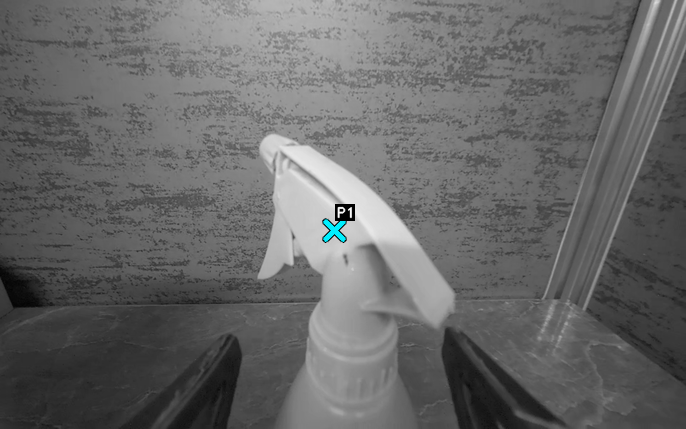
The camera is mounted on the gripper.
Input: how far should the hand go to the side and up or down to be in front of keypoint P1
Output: left: 2 mm, then up: 51 mm
